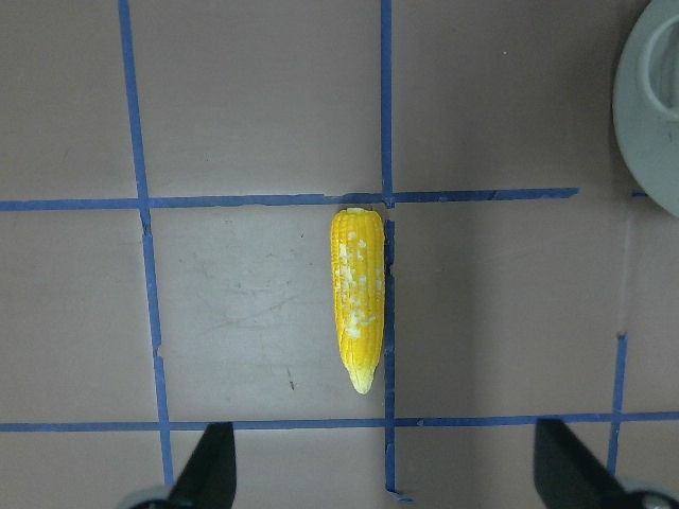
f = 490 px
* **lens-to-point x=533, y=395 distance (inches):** 20.2
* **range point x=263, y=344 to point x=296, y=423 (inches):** 3.7
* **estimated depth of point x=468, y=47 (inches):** 17.7
